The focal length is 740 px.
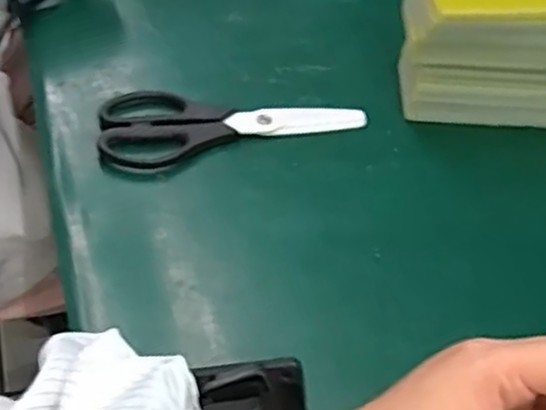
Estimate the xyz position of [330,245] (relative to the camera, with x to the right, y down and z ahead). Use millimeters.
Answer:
(36, 25, 483)

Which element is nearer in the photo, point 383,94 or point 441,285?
point 441,285

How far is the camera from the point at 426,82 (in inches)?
21.17

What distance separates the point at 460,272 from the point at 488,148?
12.3 centimetres

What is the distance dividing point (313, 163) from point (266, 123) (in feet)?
0.16

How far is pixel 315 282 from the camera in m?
0.46

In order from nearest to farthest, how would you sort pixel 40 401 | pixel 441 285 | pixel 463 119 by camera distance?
pixel 40 401
pixel 441 285
pixel 463 119

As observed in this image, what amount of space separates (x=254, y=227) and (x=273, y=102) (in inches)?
4.71

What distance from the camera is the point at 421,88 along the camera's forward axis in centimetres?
54.3

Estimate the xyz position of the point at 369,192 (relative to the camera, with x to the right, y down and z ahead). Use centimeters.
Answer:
(6.6, -1.0, 51.6)

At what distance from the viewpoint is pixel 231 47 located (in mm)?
617

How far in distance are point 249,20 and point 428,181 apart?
22.6cm

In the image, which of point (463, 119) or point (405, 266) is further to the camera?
point (463, 119)

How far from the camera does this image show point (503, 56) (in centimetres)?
51.6

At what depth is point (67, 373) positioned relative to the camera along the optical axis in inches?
13.29

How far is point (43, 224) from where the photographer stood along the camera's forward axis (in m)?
0.71

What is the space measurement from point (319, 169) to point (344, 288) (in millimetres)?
102

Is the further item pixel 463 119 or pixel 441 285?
pixel 463 119

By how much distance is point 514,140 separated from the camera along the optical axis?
1.837ft

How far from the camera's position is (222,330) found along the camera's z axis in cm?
43.7

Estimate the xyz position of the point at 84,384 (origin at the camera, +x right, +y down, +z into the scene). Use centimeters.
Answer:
(-8.4, 7.9, 33.6)

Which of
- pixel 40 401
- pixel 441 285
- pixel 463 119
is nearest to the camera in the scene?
pixel 40 401

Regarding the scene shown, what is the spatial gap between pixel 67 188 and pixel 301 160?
0.17m
